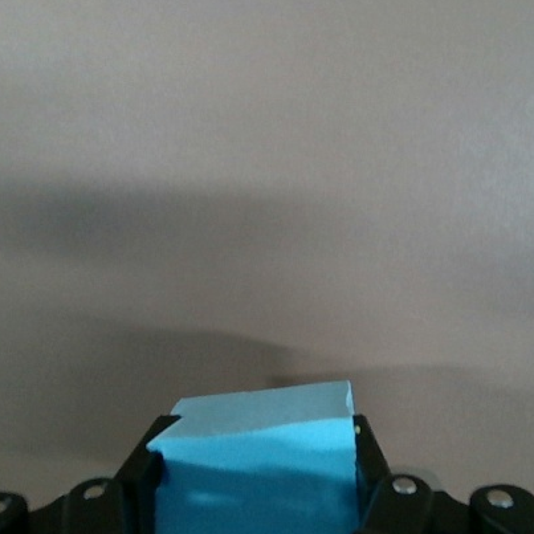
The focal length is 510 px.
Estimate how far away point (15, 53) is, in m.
0.231
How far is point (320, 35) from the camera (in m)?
0.214
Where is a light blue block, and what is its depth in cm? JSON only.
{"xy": [256, 488], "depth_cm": 13.1}
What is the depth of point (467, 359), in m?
0.220
